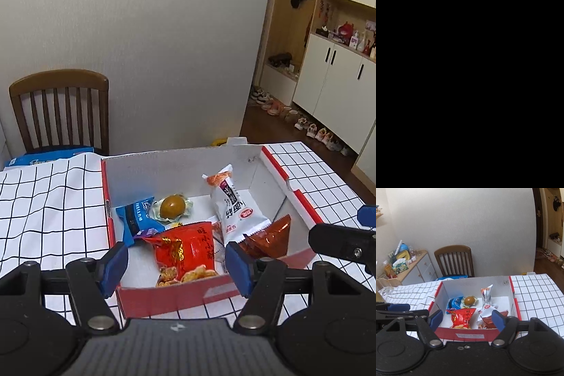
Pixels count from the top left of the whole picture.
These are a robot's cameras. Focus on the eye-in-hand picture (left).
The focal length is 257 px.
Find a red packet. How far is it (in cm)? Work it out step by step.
Position in the image: (187, 248)
Edge pixels: (156, 259), (213, 247)
Size in the image = √((213 − 156)² + (259 − 247)²) = 58 px
Physical size ≈ 7.8 cm
Distance = focal length × physical size / size in the image = 257 × 7.8 / 58 = 34.6 cm
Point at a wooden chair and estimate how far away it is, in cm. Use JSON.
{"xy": [60, 111], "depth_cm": 101.8}
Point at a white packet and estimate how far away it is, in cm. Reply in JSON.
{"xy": [234, 211], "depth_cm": 35.4}
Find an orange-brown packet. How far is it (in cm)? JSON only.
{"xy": [272, 238], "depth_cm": 31.9}
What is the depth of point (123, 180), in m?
0.399
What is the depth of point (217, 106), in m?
1.299
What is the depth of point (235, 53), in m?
1.119
